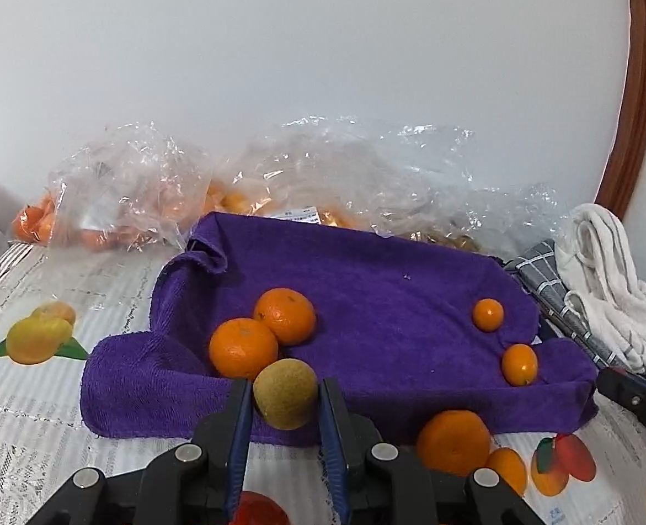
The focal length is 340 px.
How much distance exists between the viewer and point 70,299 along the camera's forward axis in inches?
8.29

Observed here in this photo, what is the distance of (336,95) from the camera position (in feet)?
1.234

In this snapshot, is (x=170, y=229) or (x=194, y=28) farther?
(x=194, y=28)

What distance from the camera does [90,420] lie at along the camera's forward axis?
128mm

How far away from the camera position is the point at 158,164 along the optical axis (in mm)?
296

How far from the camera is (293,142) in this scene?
0.372 metres

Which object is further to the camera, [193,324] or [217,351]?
[193,324]

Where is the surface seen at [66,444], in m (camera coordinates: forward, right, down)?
(0.118, -0.131, 0.091)

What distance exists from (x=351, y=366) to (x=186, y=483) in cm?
16.7

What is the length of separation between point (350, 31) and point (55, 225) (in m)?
0.386

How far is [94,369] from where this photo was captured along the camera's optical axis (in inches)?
5.33

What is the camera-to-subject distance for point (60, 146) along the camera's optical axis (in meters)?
0.327

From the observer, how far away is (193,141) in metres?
0.366

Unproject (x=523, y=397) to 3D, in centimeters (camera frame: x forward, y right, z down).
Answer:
(18.1, 13.5, 8.3)

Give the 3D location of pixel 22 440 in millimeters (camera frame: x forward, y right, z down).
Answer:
(106, -158, 90)

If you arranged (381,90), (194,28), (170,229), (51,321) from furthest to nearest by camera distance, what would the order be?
(381,90), (194,28), (170,229), (51,321)

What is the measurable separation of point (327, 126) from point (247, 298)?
0.766 feet

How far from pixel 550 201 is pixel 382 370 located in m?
0.369

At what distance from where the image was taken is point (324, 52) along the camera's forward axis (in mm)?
347

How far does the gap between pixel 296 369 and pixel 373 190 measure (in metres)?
0.306

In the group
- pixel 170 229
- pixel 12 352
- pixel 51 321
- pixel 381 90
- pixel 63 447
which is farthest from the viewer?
pixel 381 90

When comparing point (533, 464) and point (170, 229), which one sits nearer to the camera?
point (533, 464)

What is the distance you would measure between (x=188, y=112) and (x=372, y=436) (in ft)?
1.282
